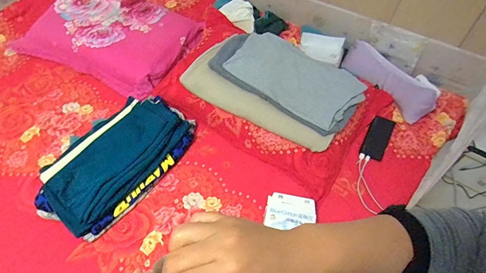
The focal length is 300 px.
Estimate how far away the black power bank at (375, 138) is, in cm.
95.6
